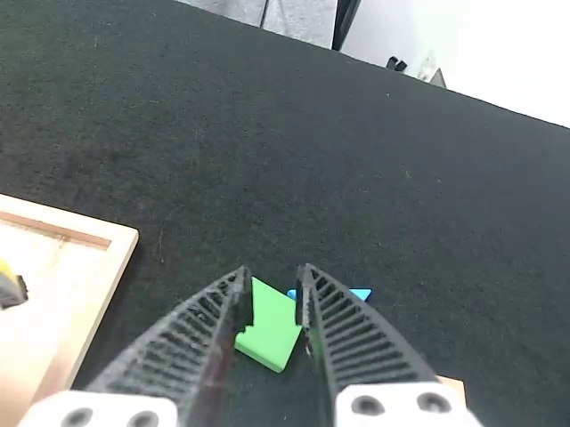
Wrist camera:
<question>Give me the depth of the surface at column 79, row 306. No need to be exact. Tell me briefly.</question>
<answer>Depth: 190 mm.</answer>
<question>If you stretched a string from the surface at column 448, row 147 straight to the surface at column 79, row 306, how long would it be? No need to be exact. Tell me briefly.</question>
<answer>Looks like 306 mm.</answer>
<question>Which is further into the scene, the surface at column 319, row 50 or the surface at column 444, row 333? Answer in a sentence.</question>
<answer>The surface at column 319, row 50 is deeper.</answer>
<question>does the surface at column 18, row 144 exceed 600 mm in distance from the camera</question>
<answer>no</answer>
<question>Range to the surface at column 555, row 283? No need to be exact. Tell me briefly.</question>
<answer>About 277 mm.</answer>
<question>How far is the surface at column 147, row 412 from me, looking through this camera? No need to be exact. Tell me briefly.</question>
<answer>Roughly 69 mm.</answer>
<question>How far is the surface at column 555, row 283 away from the surface at column 444, row 333? No need to be exact. Tell me briefly.</question>
<answer>Just about 105 mm.</answer>
